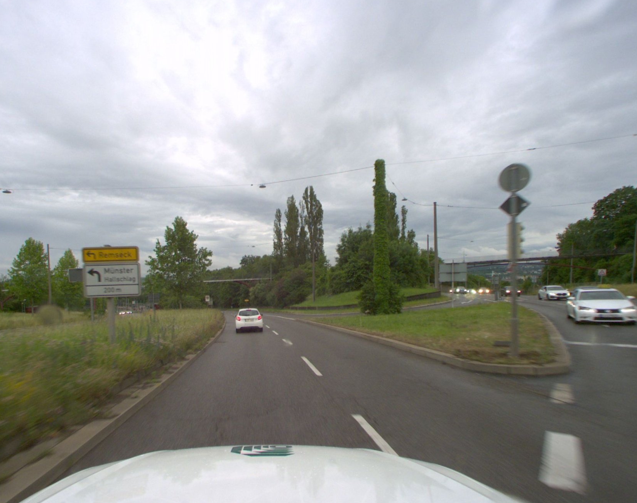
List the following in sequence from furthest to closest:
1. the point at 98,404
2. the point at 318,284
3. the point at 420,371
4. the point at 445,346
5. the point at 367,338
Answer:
the point at 318,284 > the point at 367,338 > the point at 445,346 > the point at 420,371 > the point at 98,404

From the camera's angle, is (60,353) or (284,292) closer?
(60,353)

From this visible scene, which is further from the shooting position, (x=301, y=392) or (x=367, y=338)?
(x=367, y=338)

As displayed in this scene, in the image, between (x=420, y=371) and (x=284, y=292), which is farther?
(x=284, y=292)

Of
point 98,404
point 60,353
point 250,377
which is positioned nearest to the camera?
point 98,404

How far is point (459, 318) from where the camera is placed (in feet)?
66.7

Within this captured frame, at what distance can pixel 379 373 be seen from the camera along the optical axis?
26.7 ft

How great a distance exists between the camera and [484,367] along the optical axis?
27.5 feet

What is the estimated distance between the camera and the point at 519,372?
8.00m

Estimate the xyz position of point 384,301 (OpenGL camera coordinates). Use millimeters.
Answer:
(4835, -3847, -29676)

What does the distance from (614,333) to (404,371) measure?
9133 mm

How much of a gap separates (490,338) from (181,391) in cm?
977

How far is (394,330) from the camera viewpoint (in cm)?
1583

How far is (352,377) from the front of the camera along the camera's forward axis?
7.78 m

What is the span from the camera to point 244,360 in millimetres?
10411

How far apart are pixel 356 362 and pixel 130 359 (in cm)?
574

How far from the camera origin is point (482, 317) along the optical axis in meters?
19.5

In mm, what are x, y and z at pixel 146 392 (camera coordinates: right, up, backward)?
(-2971, -2374, -5831)

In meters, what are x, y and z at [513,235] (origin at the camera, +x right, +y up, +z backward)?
(4.18, 0.28, -9.24)

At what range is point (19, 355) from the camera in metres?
5.74

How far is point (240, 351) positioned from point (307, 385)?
588 cm

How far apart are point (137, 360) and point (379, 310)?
24295mm

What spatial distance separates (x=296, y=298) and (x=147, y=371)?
5802 cm
